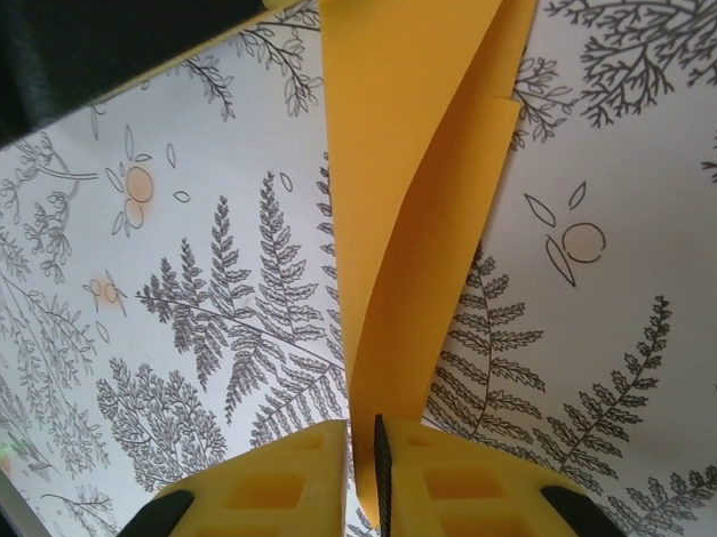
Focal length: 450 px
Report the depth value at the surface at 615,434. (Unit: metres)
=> 0.084 m.
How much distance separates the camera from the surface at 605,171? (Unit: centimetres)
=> 7.7 cm.
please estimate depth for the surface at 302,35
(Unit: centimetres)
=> 10.2 cm.
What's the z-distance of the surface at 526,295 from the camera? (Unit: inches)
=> 3.4 in.
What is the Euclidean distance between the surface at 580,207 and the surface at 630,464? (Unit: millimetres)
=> 49 mm.
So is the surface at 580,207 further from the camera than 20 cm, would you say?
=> No.
